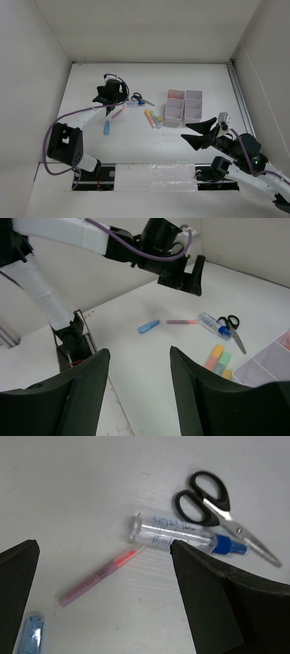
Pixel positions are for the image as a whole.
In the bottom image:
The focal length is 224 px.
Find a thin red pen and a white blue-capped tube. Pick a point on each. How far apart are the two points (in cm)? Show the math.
Thin red pen: pixel (100, 576), depth ≈ 25.3 cm
White blue-capped tube: pixel (174, 533), depth ≈ 24.0 cm
Difference across the image ≈ 9.4 cm
Depth difference = 25.3 - 24.0 = 1.3 cm
Distance = sqrt(difference across the image^2 + depth difference^2) = sqrt(9.4^2 + 1.3^2) = 9.5 cm
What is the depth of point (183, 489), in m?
0.267
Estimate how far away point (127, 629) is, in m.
0.256
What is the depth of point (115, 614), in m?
0.256
